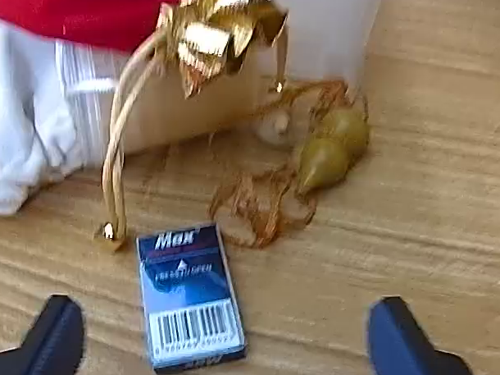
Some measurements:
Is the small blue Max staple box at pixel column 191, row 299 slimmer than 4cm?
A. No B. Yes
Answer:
B
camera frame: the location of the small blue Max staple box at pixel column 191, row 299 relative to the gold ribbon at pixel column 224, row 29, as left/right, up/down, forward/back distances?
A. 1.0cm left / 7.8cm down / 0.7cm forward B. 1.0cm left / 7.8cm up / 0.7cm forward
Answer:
A
